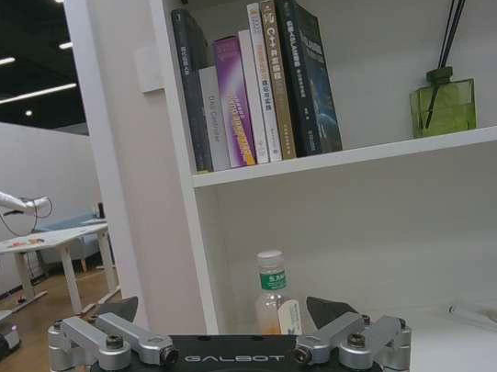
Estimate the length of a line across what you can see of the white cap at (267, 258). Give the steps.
Actual size ≈ 4.1 cm
Edges: (257, 258), (283, 258)
Size in pixels = 283 − 257 = 26 px
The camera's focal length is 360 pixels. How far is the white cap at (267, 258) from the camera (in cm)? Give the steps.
Depth = focal length × actual size / size in pixels = 360 × 4.1 / 26 = 56.8 cm
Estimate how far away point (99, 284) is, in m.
4.28
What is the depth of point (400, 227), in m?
0.73
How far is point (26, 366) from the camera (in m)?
2.49
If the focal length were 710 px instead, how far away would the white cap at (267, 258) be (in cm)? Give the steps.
Depth = focal length × actual size / size in pixels = 710 × 4.1 / 26 = 112.0 cm
